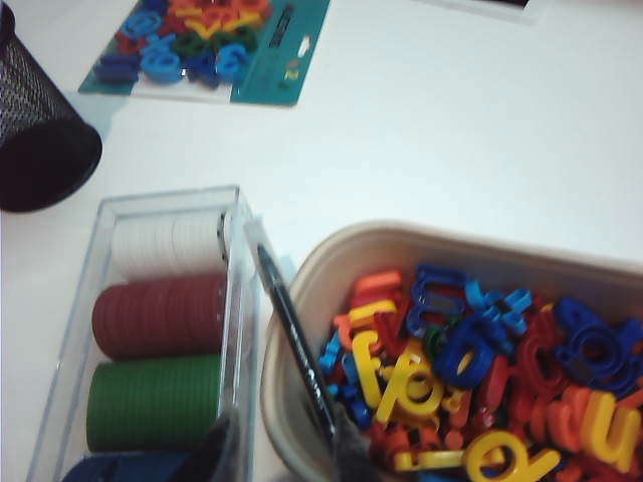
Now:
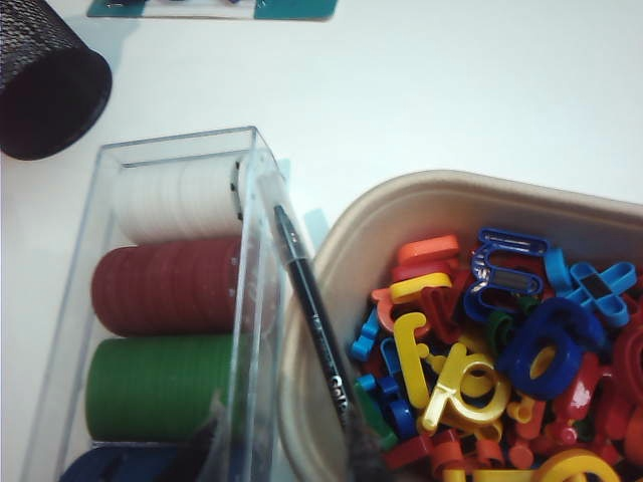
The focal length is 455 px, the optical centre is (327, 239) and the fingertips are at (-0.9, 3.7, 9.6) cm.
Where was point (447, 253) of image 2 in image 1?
[392, 285]
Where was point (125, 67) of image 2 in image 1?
[113, 137]
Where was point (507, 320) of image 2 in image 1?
[439, 334]
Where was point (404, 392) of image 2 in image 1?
[361, 396]
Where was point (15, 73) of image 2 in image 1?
[14, 131]
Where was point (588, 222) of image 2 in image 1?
[494, 258]
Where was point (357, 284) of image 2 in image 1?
[322, 311]
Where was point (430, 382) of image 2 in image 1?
[381, 387]
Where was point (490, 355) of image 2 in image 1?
[427, 362]
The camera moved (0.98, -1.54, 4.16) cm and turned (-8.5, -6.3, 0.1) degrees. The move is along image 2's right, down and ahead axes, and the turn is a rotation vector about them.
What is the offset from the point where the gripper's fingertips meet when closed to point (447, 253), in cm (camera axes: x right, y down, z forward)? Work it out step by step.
Same point in image 1: (392, 285)
Lens distortion: small
Corrected for the turn = (392, 285) rotated by (8.5, 6.3, -0.1) degrees = (444, 217)
Parallax in y = 217 - 253 = -36 px
Pixels from centre = 217 - 239 = -22 px
Depth = (focal length × move down - pixels from centre × move ahead) / parallax = (455 × (-1.54) - (-22) × 4.16) / (-36) = (-700.7 - (-91.52)) / (-36) = -609.18 / (-36) = 16.9 cm
Right of the camera = (x - centre x) × depth / focal length = (447 - 327) × 16.9 / 455 = 4.5 cm
Down from the camera = (y - centre y) × depth / focal length = (253 - 239) × 16.9 / 455 = 0.5 cm
From the fingertips = (right, down, depth) - fingertips = (4.5, 0.5, 16.9) - (-0.9, 3.7, 9.6) = (5.4, -3.2, 7.3) cm
Would closing now pinch that exact spot? no
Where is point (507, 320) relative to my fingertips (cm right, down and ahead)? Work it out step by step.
Same point in image 1: (439, 334)
Lens distortion: small
Corrected for the turn = (439, 334) rotated by (8.5, 6.3, -0.1) degrees = (491, 267)
Parallax in y = 267 - 320 = -53 px
Pixels from centre = 267 - 239 = 28 px
Depth = (focal length × move down - pixels from centre × move ahead) / parallax = (455 × (-1.54) - 28 × 4.16) / (-53) = (-700.7 - 116.48) / (-53) = -817.18 / (-53) = 15.4 cm
Right of the camera = (x - centre x) × depth / focal length = (507 - 327) × 15.4 / 455 = 6.1 cm
Down from the camera = (y - centre y) × depth / focal length = (320 - 239) × 15.4 / 455 = 2.7 cm
From the fingertips = (right, down, depth) - fingertips = (6.1, 2.7, 15.4) - (-0.9, 3.7, 9.6) = (7.0, -1.0, 5.8) cm
Would closing now pinch that exact spot? no
